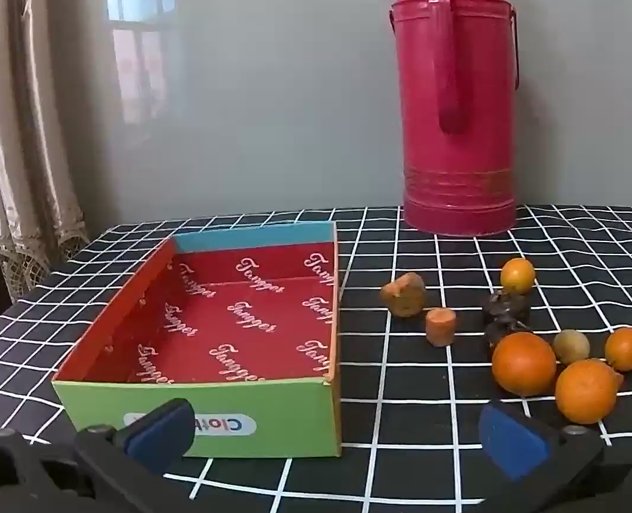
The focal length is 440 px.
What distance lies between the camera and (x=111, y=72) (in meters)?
0.65

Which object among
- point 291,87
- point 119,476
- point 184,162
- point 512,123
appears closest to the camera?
point 119,476

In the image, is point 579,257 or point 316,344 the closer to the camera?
point 316,344

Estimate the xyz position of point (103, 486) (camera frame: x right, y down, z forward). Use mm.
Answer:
(-40, 41, 66)

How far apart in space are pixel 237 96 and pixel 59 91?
36.6 centimetres

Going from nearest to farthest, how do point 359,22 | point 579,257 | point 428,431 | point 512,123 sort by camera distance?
point 428,431 → point 579,257 → point 512,123 → point 359,22

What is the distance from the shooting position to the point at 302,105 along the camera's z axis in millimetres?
616

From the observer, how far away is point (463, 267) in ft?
1.38

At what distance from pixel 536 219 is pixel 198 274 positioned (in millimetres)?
421

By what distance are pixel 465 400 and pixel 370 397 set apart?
61 mm

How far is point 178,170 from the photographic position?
27.08 inches

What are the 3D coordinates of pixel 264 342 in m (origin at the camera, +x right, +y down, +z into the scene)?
(-0.040, 0.066, 0.332)

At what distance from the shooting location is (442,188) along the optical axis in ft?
1.60

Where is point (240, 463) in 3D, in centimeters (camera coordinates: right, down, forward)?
(-4.4, 11.5, 22.5)

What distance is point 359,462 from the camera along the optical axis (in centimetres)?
21.8

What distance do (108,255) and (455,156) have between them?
47.6cm

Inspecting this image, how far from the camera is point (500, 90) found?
436mm

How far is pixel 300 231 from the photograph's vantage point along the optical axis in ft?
1.31

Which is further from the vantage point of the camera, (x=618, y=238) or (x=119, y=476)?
(x=618, y=238)

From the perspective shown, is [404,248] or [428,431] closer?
[428,431]

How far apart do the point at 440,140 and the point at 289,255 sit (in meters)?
0.22

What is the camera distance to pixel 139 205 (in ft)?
2.37
